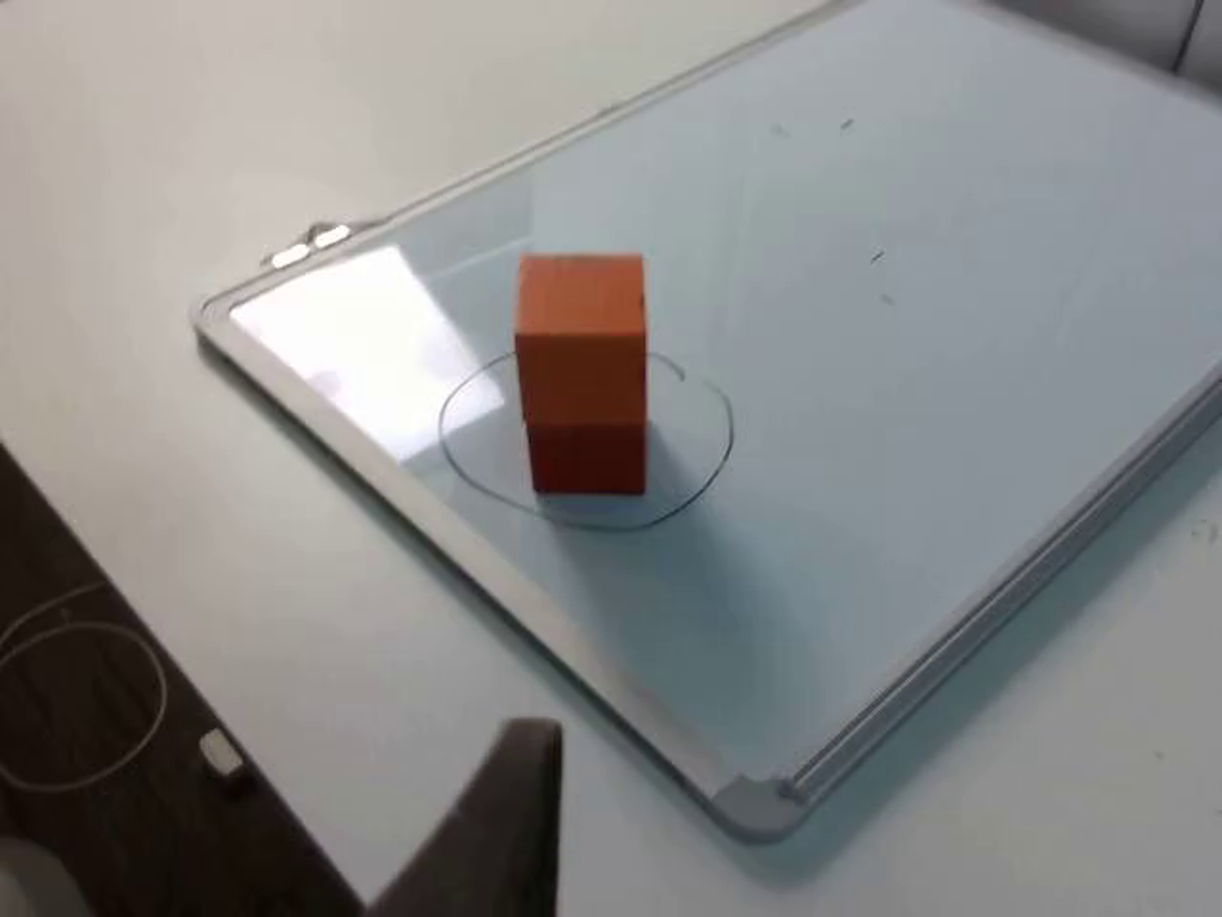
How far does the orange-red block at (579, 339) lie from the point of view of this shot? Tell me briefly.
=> Looks like 0.437 meters.
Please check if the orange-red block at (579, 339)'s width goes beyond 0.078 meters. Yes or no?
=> no
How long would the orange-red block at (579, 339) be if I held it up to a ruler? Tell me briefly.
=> About 0.103 meters, I think.
